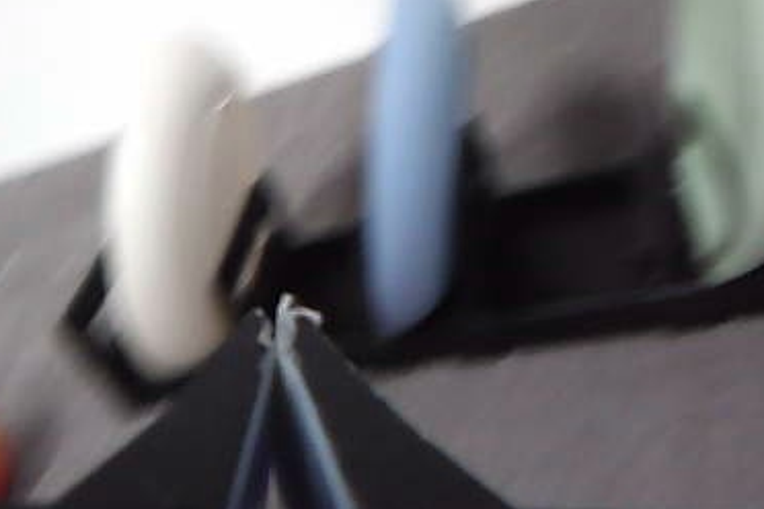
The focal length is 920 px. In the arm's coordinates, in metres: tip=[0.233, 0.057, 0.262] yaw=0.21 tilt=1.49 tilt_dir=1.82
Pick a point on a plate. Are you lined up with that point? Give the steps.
Plate: pixel (177, 202)
Spot straight below the gripper: below the image
Offset right in the image ≈ -0.104 m
Offset up in the image ≈ 0.282 m
Image right, in the arm's axes = (cos(yaw), sin(yaw)) = (cos(0.21), sin(0.21)) = (0.978, 0.208)
Image up, in the arm's axes = (-sin(yaw), cos(yaw)) = (-0.208, 0.978)
Move = offset right * image right + offset up * image up = -0.104 * (0.978, 0.208) + 0.282 * (-0.208, 0.978) = (-0.160, 0.254) m
New position = tip + move = (0.233, 0.057) + (-0.160, 0.254) = (0.073, 0.311) m
Distance to move = sqrt((-0.160)^2 + 0.254^2) = 0.300 m
Lined up (within 0.02 m)? 0.300 >= 0.02, so no
